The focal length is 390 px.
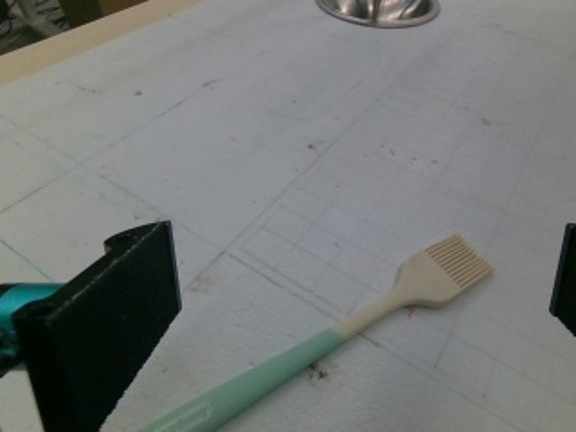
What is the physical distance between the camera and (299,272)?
8.41 inches

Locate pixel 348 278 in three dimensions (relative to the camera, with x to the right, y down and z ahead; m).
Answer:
(0.033, 0.034, 0.210)

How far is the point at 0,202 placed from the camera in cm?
25.2

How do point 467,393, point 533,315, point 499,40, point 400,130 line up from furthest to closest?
1. point 499,40
2. point 400,130
3. point 533,315
4. point 467,393

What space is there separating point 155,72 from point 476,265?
11.94 inches

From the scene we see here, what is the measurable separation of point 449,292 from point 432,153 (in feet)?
0.39

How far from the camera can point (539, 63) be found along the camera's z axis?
14.32 inches

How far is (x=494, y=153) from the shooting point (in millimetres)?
276

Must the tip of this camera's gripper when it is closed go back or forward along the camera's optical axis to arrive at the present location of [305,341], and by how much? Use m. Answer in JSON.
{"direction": "forward", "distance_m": 0.074}

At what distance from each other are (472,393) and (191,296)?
0.14 meters

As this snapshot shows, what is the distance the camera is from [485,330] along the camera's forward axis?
0.616 feet

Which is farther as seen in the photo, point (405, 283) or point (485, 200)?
point (485, 200)

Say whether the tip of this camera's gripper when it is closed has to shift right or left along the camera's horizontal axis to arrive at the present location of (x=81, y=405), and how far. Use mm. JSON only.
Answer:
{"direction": "left", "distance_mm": 53}

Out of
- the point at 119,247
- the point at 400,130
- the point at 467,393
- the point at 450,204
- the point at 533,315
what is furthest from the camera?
the point at 400,130

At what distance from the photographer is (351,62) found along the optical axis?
36.4cm

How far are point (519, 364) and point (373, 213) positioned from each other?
0.369 feet

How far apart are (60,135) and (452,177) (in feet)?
0.92

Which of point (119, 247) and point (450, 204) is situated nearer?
point (119, 247)

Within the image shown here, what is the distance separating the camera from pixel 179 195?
10.00 inches

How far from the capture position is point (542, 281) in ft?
0.67

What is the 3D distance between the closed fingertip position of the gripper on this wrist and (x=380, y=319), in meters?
0.10

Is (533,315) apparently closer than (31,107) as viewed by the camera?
Yes

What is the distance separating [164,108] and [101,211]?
0.11m

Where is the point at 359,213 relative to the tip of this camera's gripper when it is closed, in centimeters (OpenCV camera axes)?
(2.4, -0.9, 12.8)

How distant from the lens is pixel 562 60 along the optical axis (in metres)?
0.37

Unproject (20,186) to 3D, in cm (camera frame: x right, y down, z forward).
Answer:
(-16.7, -1.9, 26.1)

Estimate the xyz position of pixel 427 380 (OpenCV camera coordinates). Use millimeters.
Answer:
(64, 76, 173)
